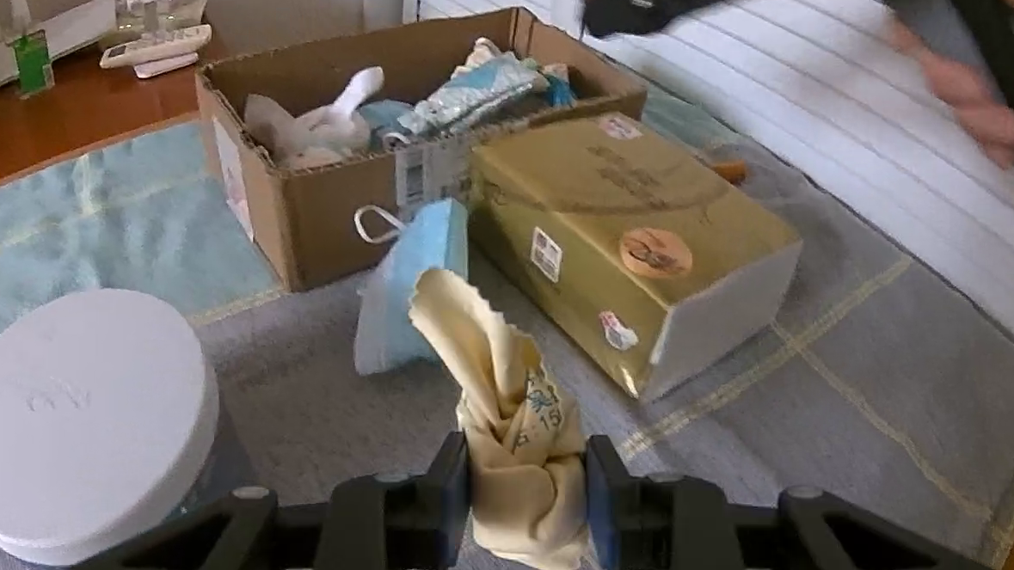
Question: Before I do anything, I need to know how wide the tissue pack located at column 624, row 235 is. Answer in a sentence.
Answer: The width across the tissue pack located at column 624, row 235 works out to 14.3 centimetres.

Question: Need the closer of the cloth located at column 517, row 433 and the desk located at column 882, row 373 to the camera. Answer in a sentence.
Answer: Weighing the cloth located at column 517, row 433 against the desk located at column 882, row 373 for camera distance, the nearer is the cloth.

